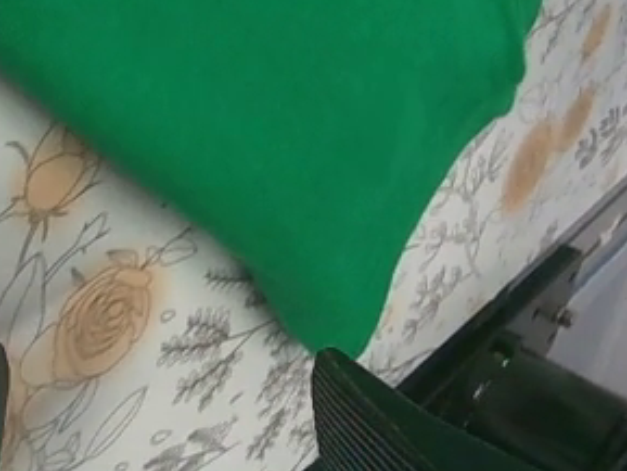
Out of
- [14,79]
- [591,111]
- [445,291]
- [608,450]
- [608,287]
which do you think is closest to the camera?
[14,79]

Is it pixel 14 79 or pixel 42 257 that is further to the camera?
pixel 42 257

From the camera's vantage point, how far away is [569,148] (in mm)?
379

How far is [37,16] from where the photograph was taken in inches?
4.49

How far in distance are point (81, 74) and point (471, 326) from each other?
284 millimetres

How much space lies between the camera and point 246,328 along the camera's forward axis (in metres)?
0.22

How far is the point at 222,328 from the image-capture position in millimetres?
207

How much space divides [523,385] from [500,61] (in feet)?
0.65

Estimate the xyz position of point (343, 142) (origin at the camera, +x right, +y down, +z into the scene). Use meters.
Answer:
(0.006, -0.019, 0.178)

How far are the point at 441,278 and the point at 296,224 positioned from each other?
152 millimetres

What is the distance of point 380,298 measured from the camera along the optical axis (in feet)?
0.75

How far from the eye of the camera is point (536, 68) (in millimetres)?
310

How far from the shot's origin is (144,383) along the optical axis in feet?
0.62

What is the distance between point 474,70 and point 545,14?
0.10m

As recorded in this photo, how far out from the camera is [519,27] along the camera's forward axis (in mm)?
213

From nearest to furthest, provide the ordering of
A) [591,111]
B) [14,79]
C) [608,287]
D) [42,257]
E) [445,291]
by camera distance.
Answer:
[14,79] < [42,257] < [445,291] < [591,111] < [608,287]

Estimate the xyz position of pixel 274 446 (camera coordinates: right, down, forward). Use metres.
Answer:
(-0.012, 0.065, 0.262)

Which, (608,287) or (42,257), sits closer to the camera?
(42,257)

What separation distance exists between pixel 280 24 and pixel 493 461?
3.43 inches

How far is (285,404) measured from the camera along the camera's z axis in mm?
256

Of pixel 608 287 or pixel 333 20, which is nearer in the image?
pixel 333 20

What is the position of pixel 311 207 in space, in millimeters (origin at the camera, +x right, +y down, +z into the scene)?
(-1, -6, 178)
